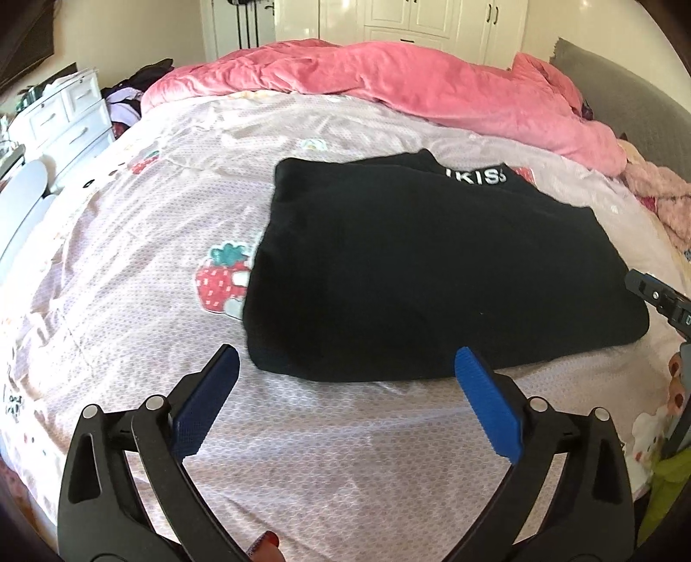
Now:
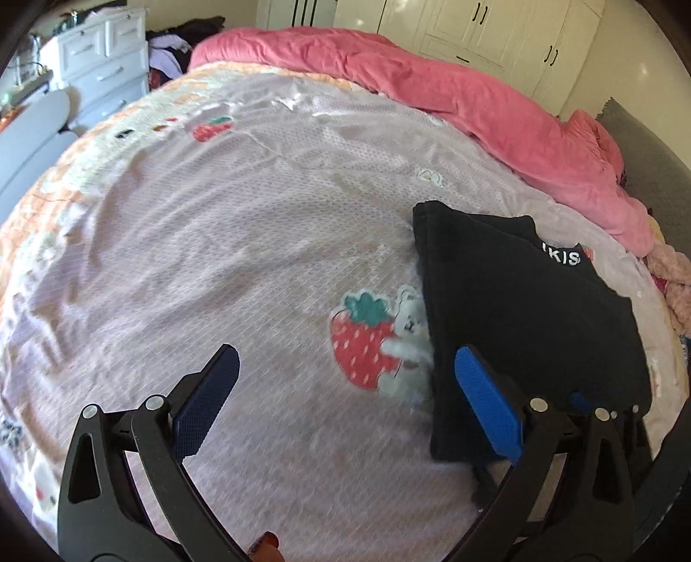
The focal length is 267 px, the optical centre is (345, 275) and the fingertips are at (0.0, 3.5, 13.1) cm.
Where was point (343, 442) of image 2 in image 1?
[191, 350]
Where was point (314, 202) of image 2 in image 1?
[199, 191]
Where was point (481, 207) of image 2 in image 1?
[366, 155]
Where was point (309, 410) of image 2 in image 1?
[169, 327]
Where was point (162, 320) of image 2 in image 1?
[102, 291]
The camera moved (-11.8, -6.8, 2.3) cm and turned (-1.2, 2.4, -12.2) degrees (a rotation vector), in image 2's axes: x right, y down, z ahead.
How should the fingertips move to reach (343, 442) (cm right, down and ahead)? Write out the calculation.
Same point in image 1: (191, 350)
Lens distortion: too large to triangulate
Estimated depth ≈ 12.7 cm
Right of the camera ≈ -0.1 cm
Down from the camera ≈ 9.3 cm
Offset = (right, down, depth) − fingertips = (-0.1, 9.3, 12.7) − (0.0, 3.5, 13.1) = (-0.1, 5.8, -0.4) cm
Between the fingers? no
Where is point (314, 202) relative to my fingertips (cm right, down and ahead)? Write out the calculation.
Same point in image 1: (199, 191)
Lens distortion: too large to triangulate
Estimated depth ≈ 21.8 cm
Right of the camera ≈ -2.7 cm
Down from the camera ≈ -6.2 cm
Offset = (right, down, depth) − fingertips = (-2.7, -6.2, 21.8) − (0.0, 3.5, 13.1) = (-2.7, -9.7, 8.7) cm
Between the fingers? no
